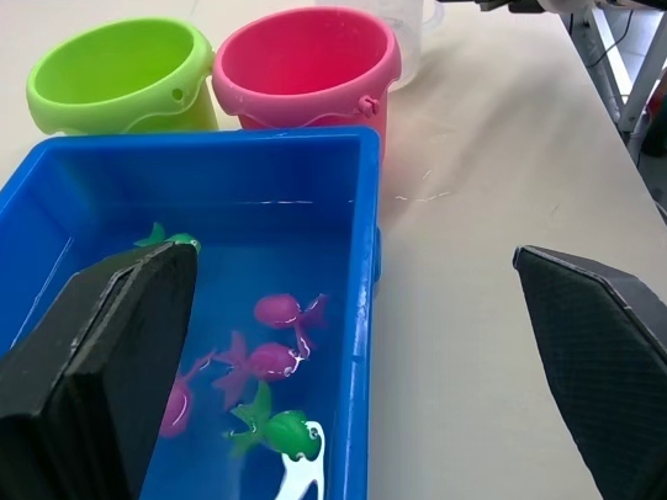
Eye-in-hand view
**Question:** Would you say the surface at (502,493) or the surface at (130,203) is farther from the camera?
**Answer:** the surface at (130,203)

**Question:** The surface at (633,280) closer than 200 millimeters to the lens? Yes or no?
**Answer:** yes

**Question:** Depth reading at the surface at (107,306)? Answer in millimeters.
**Answer:** roughly 66 millimeters

**Question:** What is the distance between the camera and the surface at (171,129)? Answer in millimeters.
**Answer:** roughly 296 millimeters

